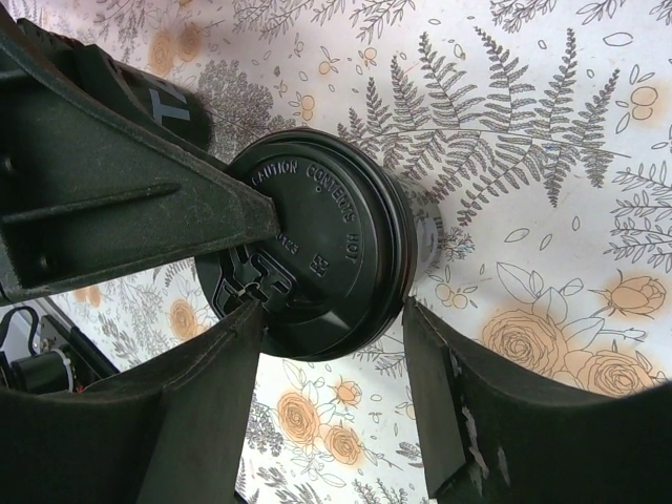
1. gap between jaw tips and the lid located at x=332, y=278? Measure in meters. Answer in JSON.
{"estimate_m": 0.012}
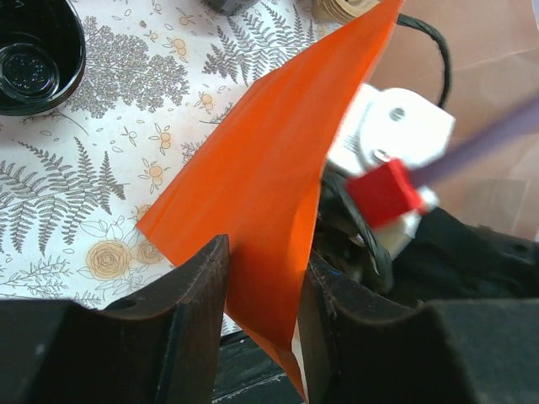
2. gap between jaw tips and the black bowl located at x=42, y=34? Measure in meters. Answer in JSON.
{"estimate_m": 0.243}
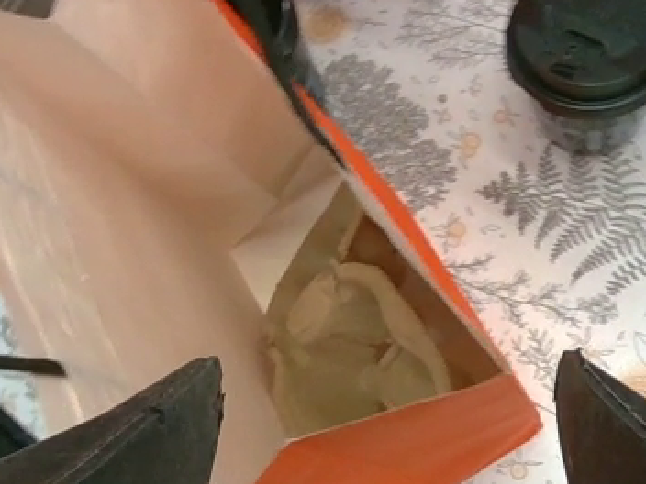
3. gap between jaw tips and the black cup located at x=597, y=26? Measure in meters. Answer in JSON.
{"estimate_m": 0.270}
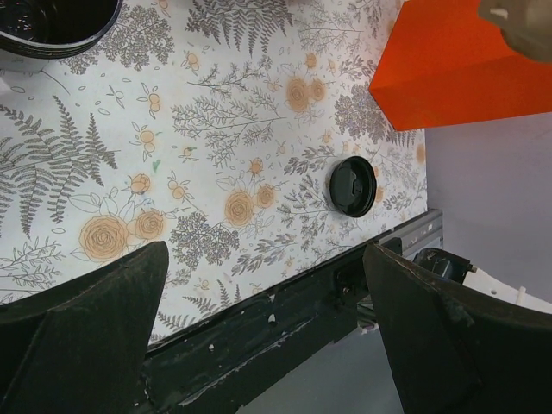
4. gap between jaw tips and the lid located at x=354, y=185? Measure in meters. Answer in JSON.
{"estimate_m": 0.396}
